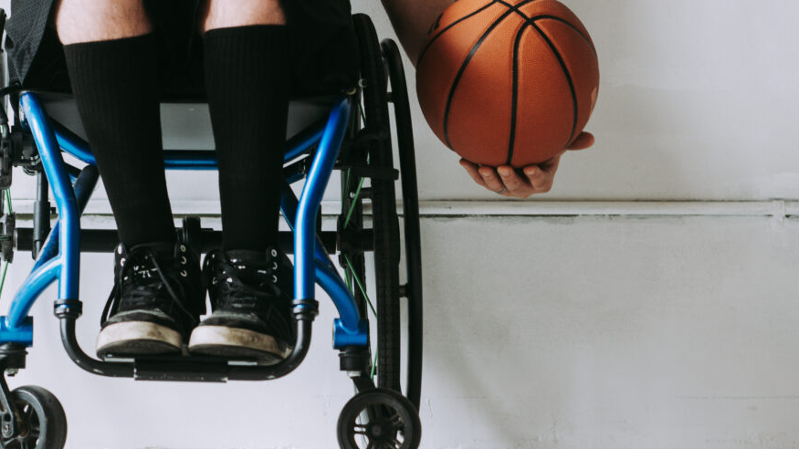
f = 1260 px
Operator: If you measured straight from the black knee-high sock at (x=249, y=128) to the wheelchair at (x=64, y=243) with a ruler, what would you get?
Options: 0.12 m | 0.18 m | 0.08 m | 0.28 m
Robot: 0.28 m
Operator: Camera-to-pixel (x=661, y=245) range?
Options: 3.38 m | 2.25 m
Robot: 2.25 m
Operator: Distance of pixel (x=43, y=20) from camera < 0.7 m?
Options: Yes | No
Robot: No
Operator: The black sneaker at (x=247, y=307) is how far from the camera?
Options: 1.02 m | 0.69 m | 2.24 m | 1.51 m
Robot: 1.51 m
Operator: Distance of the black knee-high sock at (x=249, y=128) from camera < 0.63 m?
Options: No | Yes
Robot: No
